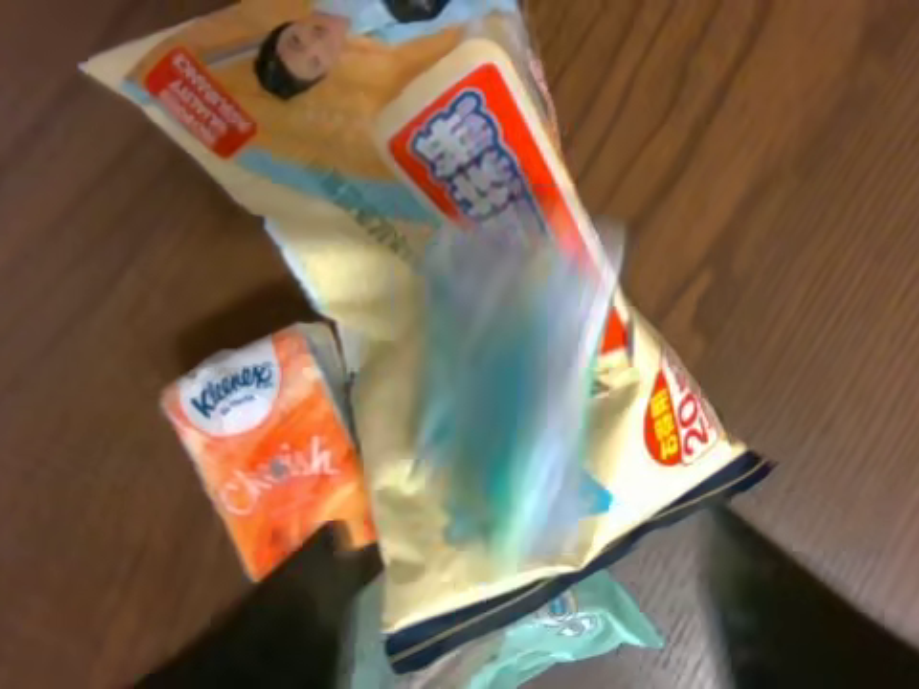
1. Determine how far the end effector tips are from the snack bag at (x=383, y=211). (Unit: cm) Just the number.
12.5
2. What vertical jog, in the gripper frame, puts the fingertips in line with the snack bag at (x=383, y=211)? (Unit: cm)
up by 2.9
